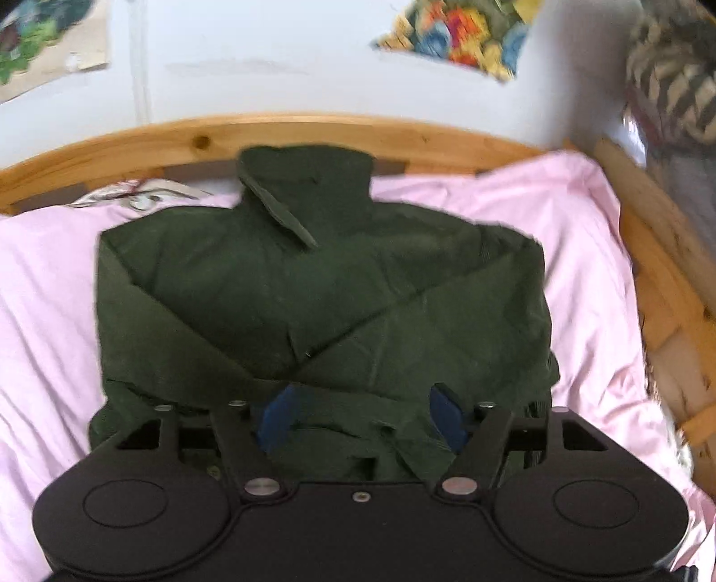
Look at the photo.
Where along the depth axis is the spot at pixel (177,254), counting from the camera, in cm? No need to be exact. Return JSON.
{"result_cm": 31}
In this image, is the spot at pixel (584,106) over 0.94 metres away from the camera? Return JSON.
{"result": false}
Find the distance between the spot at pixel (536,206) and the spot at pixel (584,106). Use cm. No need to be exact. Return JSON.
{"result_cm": 26}
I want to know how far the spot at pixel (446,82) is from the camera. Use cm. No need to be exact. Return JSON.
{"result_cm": 40}
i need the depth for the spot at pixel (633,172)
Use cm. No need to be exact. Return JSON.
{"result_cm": 43}
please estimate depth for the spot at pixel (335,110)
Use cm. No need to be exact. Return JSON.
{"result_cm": 41}
